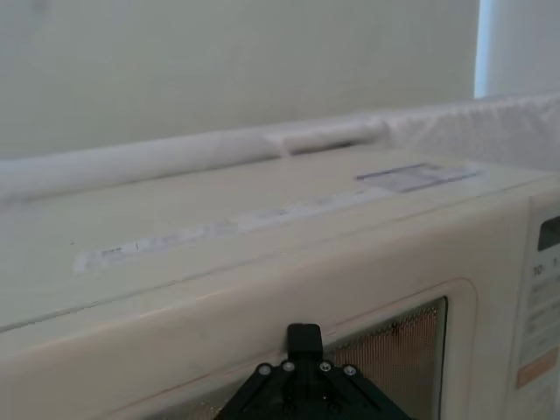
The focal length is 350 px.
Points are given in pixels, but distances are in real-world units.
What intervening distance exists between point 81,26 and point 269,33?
0.26 meters

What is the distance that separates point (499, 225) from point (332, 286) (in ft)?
0.43

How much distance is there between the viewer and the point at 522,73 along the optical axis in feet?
2.53

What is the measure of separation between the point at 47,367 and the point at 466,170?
322 millimetres

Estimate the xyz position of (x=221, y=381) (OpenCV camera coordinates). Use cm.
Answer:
(-2.8, 7.9, 15.8)

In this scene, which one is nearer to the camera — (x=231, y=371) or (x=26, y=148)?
(x=231, y=371)

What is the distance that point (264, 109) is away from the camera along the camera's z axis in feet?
1.86

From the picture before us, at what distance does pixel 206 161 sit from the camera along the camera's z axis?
0.42 metres

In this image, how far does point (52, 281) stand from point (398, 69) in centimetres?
69.2

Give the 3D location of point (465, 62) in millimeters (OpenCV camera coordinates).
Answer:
(410, -333, 774)

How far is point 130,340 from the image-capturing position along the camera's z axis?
5.29 inches

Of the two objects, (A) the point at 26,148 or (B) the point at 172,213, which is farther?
(A) the point at 26,148

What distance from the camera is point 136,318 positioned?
0.14 metres

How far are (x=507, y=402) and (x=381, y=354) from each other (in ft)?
0.56

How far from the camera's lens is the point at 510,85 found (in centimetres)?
79.2

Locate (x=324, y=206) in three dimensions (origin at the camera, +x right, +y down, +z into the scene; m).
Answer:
(0.029, -0.003, 0.246)

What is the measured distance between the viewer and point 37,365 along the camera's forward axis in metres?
0.12

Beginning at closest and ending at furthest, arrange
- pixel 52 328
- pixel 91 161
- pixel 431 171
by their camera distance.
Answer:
pixel 52 328, pixel 431 171, pixel 91 161

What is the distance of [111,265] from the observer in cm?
18.3

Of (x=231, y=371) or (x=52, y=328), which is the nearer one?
(x=52, y=328)

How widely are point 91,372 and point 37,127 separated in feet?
1.35

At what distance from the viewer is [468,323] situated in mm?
235

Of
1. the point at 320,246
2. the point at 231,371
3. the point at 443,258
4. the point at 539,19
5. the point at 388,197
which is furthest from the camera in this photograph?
the point at 539,19
